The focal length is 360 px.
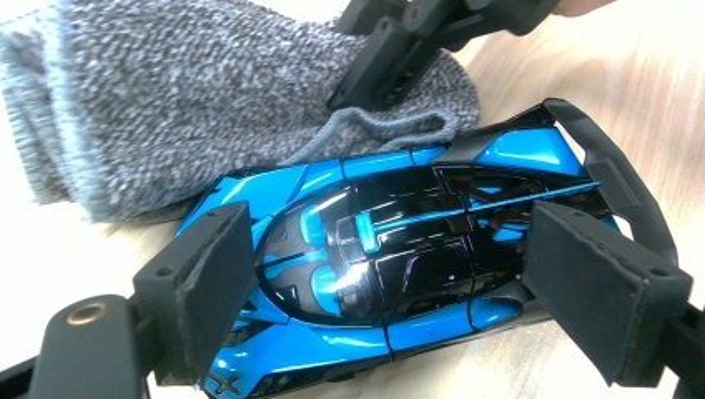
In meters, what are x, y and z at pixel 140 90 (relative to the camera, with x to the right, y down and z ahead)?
(-0.060, -0.031, 0.101)

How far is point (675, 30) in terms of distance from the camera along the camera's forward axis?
0.201 m

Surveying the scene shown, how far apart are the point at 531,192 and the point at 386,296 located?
0.056 meters

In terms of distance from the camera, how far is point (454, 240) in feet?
0.324

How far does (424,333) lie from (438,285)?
14 mm

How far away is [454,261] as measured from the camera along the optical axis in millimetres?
97

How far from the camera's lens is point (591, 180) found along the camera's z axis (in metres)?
0.115

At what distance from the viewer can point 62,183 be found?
105 millimetres

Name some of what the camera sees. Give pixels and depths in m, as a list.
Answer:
- grey knit cloth [208, 100]: 0.111 m

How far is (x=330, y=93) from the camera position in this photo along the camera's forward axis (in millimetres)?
129

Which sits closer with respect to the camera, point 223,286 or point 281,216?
point 223,286

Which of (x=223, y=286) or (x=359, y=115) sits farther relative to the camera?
(x=359, y=115)

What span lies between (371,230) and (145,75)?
3.02 inches

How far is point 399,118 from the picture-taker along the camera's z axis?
0.133 metres

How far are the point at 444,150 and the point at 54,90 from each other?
11.3cm

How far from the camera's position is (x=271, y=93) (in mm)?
120

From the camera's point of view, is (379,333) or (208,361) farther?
(379,333)

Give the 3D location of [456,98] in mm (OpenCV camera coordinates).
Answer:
(40, -39, 138)
